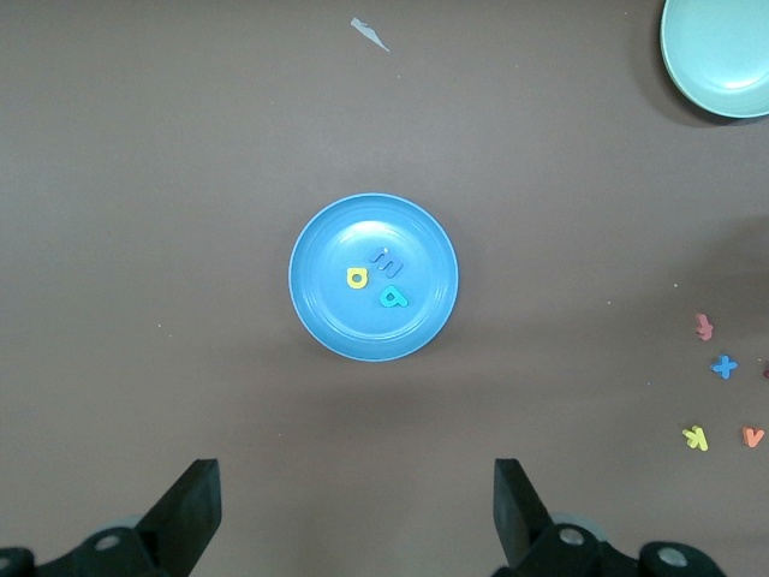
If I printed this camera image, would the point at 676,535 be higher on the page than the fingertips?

No.

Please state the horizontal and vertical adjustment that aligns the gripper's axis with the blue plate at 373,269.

Shift 0.8 cm to the left and 5.6 cm up.

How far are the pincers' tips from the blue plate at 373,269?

The gap is 40.2 cm.

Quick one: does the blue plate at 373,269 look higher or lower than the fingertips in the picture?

The blue plate at 373,269 is higher in the picture.

